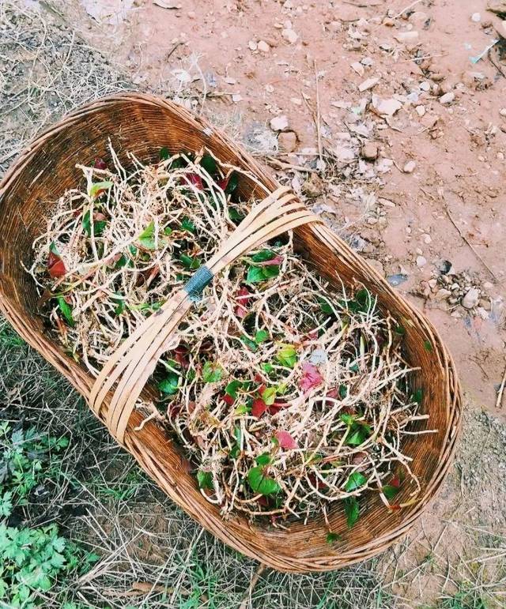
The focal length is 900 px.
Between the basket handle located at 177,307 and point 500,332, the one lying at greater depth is point 500,332.
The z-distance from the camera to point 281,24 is 113 centimeters.
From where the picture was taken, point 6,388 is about 101 centimeters away.
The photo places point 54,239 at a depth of 94 centimeters.
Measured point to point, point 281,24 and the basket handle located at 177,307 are 46 centimeters apart.
